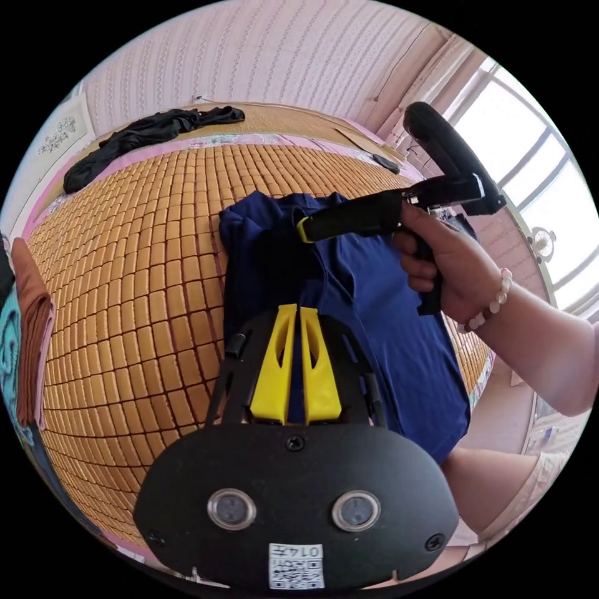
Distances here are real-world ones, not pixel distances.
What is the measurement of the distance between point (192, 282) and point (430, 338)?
503mm

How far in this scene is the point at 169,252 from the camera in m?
0.24

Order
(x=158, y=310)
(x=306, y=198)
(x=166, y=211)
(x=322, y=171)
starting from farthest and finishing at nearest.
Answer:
(x=322, y=171), (x=306, y=198), (x=166, y=211), (x=158, y=310)

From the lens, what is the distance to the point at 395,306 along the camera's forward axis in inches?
13.71

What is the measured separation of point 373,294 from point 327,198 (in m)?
0.28

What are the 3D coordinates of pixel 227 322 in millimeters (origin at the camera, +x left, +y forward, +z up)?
(100, 228, -22)

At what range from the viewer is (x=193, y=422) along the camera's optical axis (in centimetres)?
17.5

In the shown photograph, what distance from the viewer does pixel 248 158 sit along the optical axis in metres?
0.41

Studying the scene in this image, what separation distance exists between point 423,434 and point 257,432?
0.42 meters

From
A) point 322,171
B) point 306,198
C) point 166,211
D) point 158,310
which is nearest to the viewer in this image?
point 158,310

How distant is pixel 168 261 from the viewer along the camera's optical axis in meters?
0.24

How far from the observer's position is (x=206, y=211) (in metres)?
0.29

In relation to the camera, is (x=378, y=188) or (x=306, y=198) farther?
(x=378, y=188)

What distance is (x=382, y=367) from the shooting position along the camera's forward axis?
0.940 feet

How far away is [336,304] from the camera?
0.991 ft

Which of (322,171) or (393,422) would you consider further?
(322,171)

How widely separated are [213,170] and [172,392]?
1.668 feet

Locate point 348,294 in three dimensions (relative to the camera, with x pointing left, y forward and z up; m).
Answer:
(-0.085, 0.310, 0.022)

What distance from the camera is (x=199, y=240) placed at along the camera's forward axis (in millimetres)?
268

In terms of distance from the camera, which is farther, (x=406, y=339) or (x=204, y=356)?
(x=406, y=339)

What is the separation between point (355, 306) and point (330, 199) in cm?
29.0

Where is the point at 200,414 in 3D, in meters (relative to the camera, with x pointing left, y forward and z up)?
(0.130, 0.181, -0.139)

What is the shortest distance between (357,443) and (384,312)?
12.85 inches
